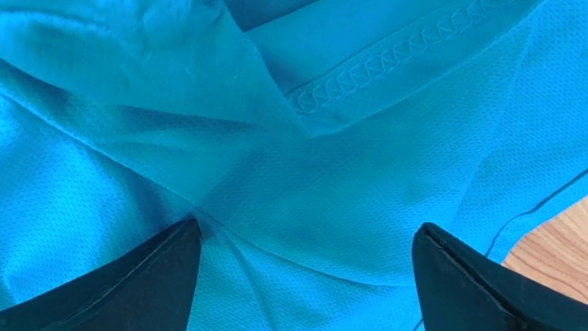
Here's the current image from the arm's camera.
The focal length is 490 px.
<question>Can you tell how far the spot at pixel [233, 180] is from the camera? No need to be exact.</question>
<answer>14 cm</answer>
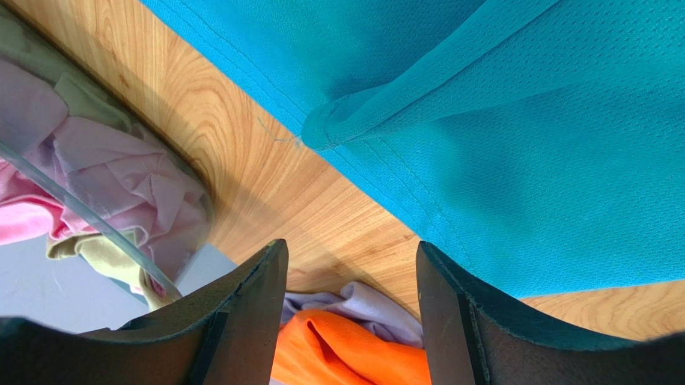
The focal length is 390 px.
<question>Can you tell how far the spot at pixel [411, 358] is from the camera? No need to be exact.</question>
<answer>26 cm</answer>
